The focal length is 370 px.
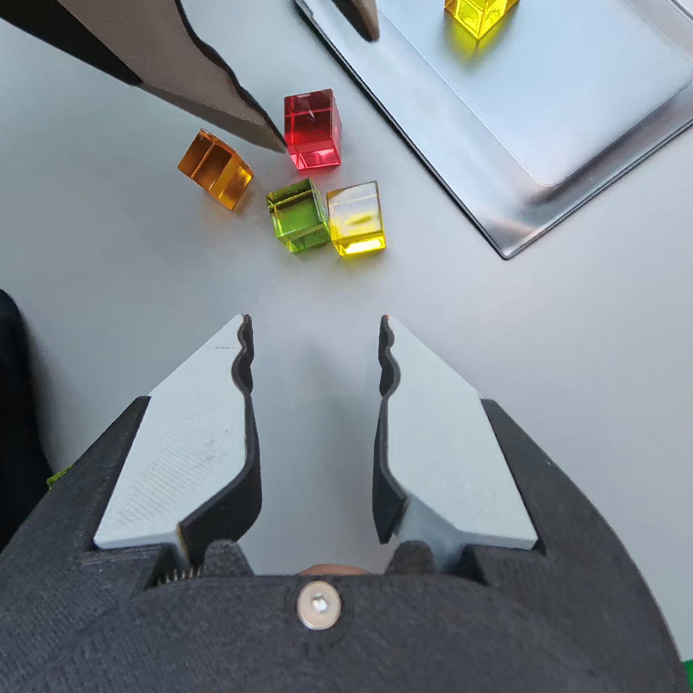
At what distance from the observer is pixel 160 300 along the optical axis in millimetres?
216

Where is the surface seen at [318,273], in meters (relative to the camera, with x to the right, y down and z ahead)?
(-0.017, -0.040, 0.201)

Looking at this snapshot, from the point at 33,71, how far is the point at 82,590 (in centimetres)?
33.9

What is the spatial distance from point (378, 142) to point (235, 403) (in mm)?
169

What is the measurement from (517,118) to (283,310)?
0.147 m

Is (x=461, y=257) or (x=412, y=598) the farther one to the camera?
(x=461, y=257)

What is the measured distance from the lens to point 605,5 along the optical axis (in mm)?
177

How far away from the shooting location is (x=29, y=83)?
236 millimetres

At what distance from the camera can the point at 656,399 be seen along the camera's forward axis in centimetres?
17.4

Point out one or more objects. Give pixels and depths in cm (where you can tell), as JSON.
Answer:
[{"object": "small green cube", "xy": [53, 479]}, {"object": "red cube", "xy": [313, 130], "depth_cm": 18.1}, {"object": "tray", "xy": [589, 107], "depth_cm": 17.8}]

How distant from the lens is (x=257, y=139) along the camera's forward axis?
0.491 ft

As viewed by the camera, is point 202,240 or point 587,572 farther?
point 202,240

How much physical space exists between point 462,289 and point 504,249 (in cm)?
2.6

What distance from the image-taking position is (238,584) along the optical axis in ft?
0.163

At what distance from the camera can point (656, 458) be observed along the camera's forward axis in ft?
0.568

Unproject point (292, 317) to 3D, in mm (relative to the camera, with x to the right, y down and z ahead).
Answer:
(-31, -16, 203)

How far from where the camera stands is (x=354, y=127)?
199 millimetres

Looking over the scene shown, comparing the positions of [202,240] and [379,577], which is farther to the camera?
[202,240]
